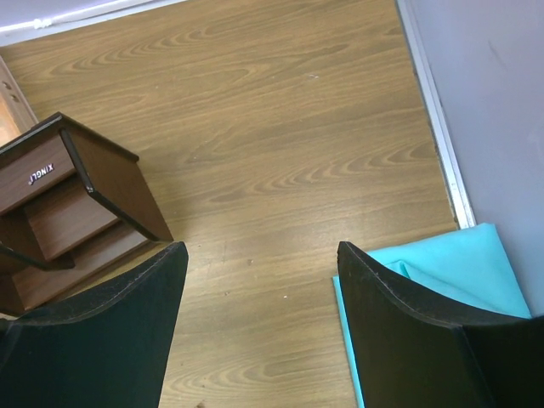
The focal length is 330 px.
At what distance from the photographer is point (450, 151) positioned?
40.6cm

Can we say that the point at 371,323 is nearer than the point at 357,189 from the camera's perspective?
Yes

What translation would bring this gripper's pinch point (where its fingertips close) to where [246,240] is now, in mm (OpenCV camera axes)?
(-28, 23, 260)

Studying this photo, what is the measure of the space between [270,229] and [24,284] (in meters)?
0.29

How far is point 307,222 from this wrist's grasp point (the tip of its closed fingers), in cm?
25.9

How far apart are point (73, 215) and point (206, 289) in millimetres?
168

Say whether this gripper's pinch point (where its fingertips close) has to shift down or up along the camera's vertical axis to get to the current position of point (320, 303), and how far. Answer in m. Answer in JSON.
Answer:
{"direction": "down", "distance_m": 0.094}

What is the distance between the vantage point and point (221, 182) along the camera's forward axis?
426mm

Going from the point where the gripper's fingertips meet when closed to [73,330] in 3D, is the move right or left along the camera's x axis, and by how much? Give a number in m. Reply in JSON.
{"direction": "left", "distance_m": 0.033}

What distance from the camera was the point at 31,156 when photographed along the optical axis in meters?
0.32

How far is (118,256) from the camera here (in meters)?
0.38

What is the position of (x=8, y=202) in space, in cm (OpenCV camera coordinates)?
(-25.2, -0.3, 31.2)

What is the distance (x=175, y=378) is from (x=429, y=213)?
0.36 metres

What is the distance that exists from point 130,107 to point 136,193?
0.485ft

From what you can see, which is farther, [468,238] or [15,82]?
[15,82]

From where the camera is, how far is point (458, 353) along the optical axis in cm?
5.1

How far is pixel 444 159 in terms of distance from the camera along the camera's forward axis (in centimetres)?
40.0

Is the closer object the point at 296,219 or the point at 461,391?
the point at 461,391

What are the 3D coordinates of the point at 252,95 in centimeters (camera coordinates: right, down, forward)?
(-2.9, -14.6, 44.2)

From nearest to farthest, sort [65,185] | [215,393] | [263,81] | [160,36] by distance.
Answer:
[65,185], [215,393], [263,81], [160,36]

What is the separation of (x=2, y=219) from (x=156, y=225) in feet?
0.48

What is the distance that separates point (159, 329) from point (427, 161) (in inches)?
14.80

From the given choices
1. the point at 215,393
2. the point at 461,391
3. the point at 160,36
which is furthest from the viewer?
the point at 160,36

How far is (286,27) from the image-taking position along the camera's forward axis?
453 millimetres

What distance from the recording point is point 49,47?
0.49 metres

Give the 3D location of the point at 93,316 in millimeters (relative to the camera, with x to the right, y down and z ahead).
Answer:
(-40, 25, 73)

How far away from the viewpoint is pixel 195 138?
441 mm
